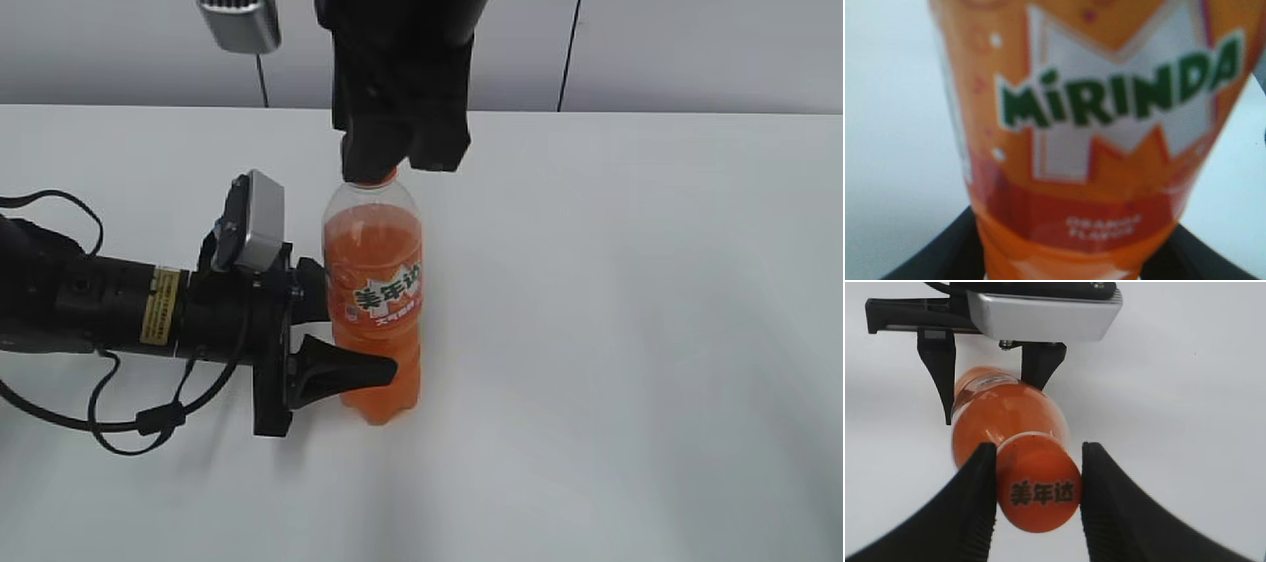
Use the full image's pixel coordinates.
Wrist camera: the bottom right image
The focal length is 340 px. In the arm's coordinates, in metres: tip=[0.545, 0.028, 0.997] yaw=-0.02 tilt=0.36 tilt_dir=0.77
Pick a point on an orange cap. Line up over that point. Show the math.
Orange cap: pixel (1039, 490)
Going straight down, the gripper lands at: (1040, 470)
Offset right in the picture: about -0.004 m
Offset up in the picture: about -0.002 m
Picture right, in the arm's axes = (cos(yaw), sin(yaw)) = (cos(-0.02), sin(-0.02)) = (1.000, -0.020)
Picture up, in the arm's axes = (-sin(yaw), cos(yaw)) = (0.020, 1.000)
Move = offset right * picture right + offset up * picture up = -0.004 * (1.000, -0.020) + (-0.002) * (0.020, 1.000) = (-0.004, -0.002) m
New position = tip + move = (0.545, 0.028) + (-0.004, -0.002) = (0.541, 0.026) m
Distance to move = sqrt((-0.004)^2 + (-0.002)^2) = 0.004 m
Lined up before the move (within 0.02 m)? 0.004 < 0.02, so yes
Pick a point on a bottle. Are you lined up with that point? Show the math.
Bottle: pixel (1002, 415)
Going straight down, the gripper lands at: (1040, 470)
Offset right in the picture: about -0.007 m
Offset up in the picture: about 0.012 m
Picture right, in the arm's axes = (cos(yaw), sin(yaw)) = (cos(-0.02), sin(-0.02)) = (1.000, -0.020)
Picture up, in the arm's axes = (-sin(yaw), cos(yaw)) = (0.020, 1.000)
Move = offset right * picture right + offset up * picture up = -0.007 * (1.000, -0.020) + 0.012 * (0.020, 1.000) = (-0.007, 0.012) m
New position = tip + move = (0.545, 0.028) + (-0.007, 0.012) = (0.538, 0.040) m
Distance to move = sqrt((-0.007)^2 + 0.012^2) = 0.014 m
Lined up (within 0.02 m)? 0.014 < 0.02, so yes
